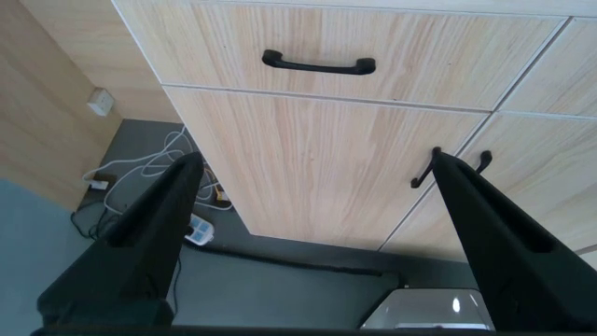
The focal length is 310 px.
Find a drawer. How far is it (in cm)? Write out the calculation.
Position in the image: (452, 57)
Endpoints: (140, 45), (525, 63)
Size in the image = sqrt((525 - 140)**2 + (63 - 45)**2) = 385 px
Real size ~ 40.7 cm
Distance = focal length * real size / size in the image = 310 * 40.7 / 385 = 32.8 cm
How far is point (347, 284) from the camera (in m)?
0.971
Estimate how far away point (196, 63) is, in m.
0.361
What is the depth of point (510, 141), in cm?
41.3
